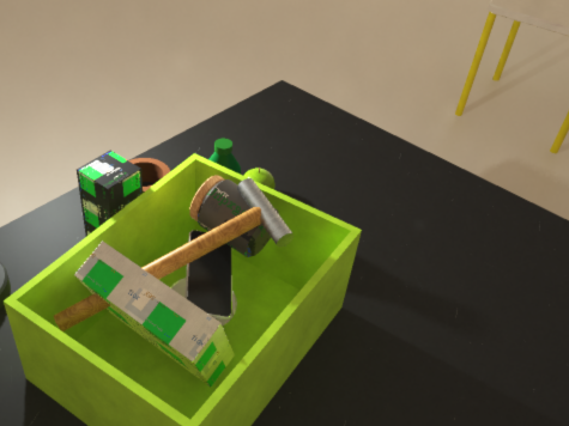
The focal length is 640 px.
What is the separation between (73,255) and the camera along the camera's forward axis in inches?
32.84

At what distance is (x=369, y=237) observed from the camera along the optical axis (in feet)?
3.87

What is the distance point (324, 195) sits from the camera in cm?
125.6

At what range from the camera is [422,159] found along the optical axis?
4.518 feet

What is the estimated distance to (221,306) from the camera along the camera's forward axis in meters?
0.88

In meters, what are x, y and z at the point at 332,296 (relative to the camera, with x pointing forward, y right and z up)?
(0.953, 0.070, -0.123)

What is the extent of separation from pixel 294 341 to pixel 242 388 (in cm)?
13.8

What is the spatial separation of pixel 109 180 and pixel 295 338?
1.162 feet

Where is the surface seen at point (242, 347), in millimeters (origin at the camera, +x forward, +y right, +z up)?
(956, -63, -203)

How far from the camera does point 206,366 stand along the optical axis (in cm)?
80.7

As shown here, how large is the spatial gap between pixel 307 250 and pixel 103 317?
33.5cm

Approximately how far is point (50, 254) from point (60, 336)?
36.3 cm

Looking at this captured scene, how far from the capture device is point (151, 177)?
1.23m

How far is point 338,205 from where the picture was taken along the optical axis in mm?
1238
